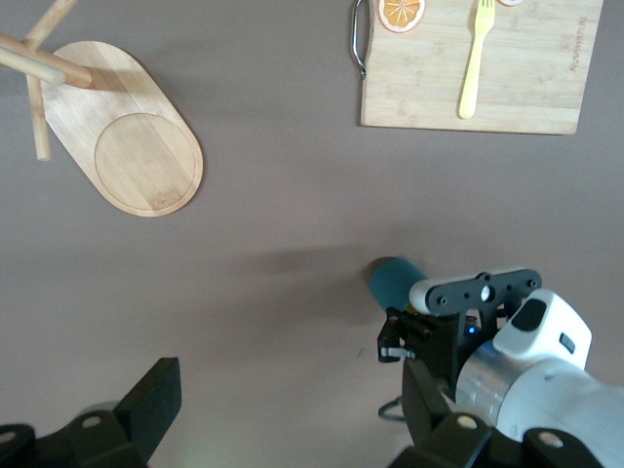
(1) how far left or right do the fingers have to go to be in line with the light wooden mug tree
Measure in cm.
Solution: left: 24.0
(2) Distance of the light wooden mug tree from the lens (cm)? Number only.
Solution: 44.6
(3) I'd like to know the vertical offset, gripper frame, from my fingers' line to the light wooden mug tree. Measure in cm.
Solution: up: 19.2
